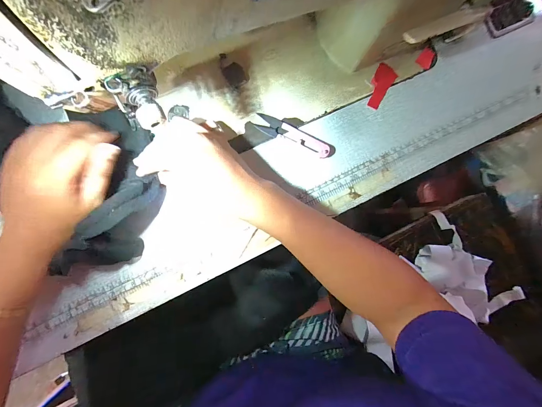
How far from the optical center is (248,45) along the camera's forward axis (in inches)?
13.22

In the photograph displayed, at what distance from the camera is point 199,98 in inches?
12.93

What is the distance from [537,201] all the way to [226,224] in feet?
2.644

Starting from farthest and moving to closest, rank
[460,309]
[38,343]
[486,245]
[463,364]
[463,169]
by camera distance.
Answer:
1. [463,169]
2. [486,245]
3. [460,309]
4. [38,343]
5. [463,364]

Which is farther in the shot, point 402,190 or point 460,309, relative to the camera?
point 402,190

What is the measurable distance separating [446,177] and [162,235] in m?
0.879

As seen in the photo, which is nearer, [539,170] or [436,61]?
[436,61]

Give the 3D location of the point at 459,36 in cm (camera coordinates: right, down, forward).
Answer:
(26.7, -23.6, 36.9)

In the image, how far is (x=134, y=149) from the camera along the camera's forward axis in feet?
1.017

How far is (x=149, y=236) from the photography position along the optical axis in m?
0.312

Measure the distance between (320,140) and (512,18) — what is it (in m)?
0.354

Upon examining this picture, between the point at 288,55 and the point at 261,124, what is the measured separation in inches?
3.88

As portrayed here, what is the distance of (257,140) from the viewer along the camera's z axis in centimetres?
33.8

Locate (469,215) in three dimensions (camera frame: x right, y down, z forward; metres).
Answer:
(0.478, 0.029, 0.629)

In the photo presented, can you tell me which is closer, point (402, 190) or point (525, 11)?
point (525, 11)

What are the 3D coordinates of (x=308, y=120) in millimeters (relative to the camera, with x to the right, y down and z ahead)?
(49, -110, 346)

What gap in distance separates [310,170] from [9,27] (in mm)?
283

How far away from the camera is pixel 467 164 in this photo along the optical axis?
77.7 cm

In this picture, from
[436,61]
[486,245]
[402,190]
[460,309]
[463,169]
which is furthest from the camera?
[402,190]

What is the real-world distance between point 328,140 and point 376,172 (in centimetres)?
7.9

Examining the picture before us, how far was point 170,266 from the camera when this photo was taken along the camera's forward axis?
1.031ft

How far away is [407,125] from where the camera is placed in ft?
1.183

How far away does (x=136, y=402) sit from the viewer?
0.616 metres
